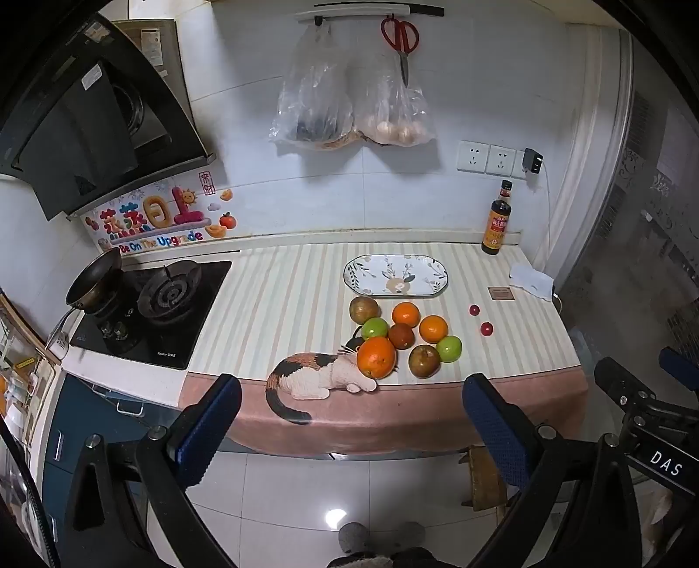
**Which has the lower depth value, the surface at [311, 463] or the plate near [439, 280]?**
the plate near [439, 280]

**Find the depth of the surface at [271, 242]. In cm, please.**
82.9 centimetres

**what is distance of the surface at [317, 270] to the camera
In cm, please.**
74.8 centimetres

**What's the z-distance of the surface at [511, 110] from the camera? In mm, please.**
475 millimetres

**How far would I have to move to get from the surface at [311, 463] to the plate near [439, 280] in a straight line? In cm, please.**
95.7 centimetres

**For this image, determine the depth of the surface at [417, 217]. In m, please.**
0.762 metres

